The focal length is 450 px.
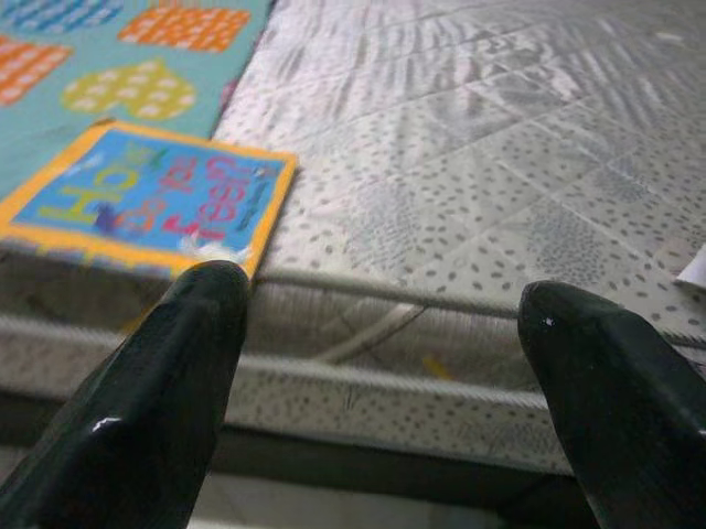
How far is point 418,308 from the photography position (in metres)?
0.324

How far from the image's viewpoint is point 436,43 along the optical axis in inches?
25.33

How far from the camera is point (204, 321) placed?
7.3 centimetres

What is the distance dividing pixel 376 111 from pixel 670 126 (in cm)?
36.6

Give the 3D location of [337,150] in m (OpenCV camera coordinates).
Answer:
(-0.021, -0.113, 0.438)

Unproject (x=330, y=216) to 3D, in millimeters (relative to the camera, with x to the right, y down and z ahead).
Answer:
(-23, -41, 373)

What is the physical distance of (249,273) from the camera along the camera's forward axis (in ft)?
0.991

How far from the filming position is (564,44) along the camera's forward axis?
696 mm

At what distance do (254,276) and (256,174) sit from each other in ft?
0.384

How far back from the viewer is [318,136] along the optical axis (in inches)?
17.80

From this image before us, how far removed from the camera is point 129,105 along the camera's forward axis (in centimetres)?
44.9

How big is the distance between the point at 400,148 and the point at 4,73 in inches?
16.38

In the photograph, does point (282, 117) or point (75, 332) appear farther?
point (282, 117)

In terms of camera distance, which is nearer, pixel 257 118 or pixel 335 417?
pixel 335 417

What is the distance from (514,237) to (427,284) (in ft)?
0.324

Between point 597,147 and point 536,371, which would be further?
point 597,147

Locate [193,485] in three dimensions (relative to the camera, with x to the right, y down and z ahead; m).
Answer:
(-0.027, 0.036, 0.073)

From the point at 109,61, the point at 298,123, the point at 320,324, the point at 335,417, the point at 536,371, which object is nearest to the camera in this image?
the point at 536,371

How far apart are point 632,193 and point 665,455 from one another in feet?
1.491

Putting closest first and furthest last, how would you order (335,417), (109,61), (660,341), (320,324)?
(660,341), (320,324), (335,417), (109,61)

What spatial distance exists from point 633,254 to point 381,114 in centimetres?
28.4

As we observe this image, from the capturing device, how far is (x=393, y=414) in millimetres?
392

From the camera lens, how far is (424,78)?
0.562 metres
